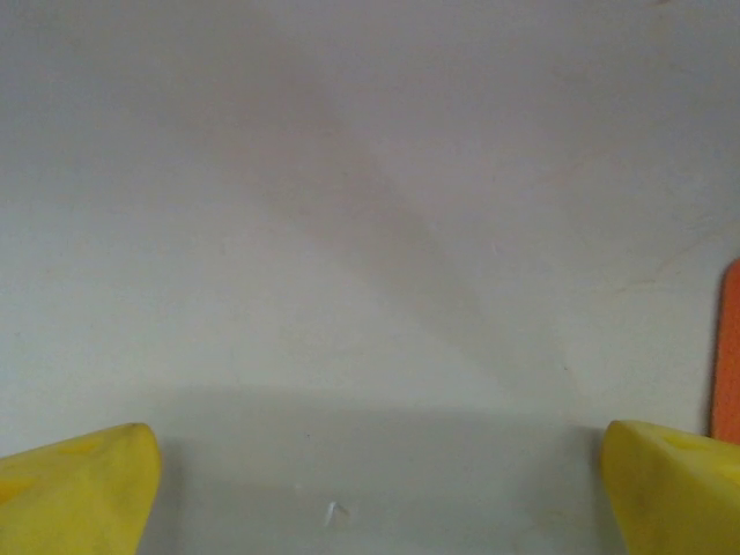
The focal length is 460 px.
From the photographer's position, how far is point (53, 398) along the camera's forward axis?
4.33 inches

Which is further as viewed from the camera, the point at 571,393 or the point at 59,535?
the point at 571,393

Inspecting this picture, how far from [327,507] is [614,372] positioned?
7.0 cm

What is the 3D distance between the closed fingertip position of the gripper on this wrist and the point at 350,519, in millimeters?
23

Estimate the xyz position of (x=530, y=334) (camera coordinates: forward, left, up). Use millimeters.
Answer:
(97, -34, -12)

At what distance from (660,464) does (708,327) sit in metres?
0.035

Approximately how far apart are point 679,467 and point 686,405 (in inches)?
1.16

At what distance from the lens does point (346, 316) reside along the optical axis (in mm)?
102

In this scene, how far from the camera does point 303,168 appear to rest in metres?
0.102

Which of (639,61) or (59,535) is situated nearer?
(59,535)

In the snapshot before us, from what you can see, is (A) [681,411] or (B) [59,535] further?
(A) [681,411]

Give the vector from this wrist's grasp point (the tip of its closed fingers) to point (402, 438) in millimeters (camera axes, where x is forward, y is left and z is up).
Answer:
(8, -6, -1)

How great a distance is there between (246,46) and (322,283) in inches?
2.21

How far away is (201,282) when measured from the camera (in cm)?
10.5

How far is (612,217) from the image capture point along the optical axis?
95 millimetres

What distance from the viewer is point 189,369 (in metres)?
0.106

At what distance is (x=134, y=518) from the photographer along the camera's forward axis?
3.40 inches

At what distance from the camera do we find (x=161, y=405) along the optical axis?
0.107 meters

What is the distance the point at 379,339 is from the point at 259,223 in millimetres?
38

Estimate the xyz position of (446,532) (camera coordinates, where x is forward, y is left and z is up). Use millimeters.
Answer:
(101, -17, -57)

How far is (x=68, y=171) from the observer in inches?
4.24

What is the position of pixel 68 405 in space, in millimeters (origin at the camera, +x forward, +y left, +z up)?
(110, 74, -31)

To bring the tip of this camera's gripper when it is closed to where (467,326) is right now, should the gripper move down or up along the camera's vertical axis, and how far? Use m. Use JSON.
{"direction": "up", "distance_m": 0.024}

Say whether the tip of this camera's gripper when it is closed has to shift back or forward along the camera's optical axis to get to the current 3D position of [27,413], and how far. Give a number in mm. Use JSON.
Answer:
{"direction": "forward", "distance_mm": 17}

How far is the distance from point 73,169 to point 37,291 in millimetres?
31
